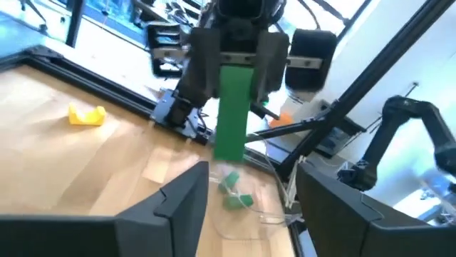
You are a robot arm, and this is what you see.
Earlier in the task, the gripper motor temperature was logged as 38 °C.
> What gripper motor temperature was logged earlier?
The gripper motor temperature was logged as 38 °C.
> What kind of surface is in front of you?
It is a light brown wooden tabletop.
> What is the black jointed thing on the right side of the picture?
A robot arm
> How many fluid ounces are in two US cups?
16 fluid ounces
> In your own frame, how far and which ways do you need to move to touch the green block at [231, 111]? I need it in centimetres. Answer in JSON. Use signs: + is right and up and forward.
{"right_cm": -0.9, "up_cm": 0.5, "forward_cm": 8.9}
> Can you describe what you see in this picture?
Past your dark gripper fingers, another black gripper holds a green block above a wooden table, with more green pieces and a small yellow object on the table and black frames and a robot arm behind.
